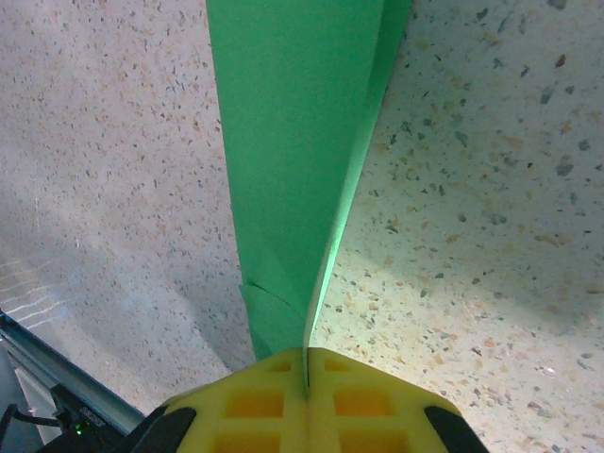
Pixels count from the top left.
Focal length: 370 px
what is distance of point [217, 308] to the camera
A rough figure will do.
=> 18 centimetres
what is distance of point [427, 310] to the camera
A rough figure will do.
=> 11 centimetres
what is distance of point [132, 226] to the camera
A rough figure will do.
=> 21 centimetres
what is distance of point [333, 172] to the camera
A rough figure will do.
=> 11 centimetres
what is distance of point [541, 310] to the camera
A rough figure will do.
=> 9 centimetres
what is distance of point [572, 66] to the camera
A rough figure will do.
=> 8 centimetres
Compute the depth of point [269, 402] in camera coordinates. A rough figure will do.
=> 7 centimetres
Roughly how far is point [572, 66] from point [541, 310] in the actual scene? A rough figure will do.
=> 6 centimetres
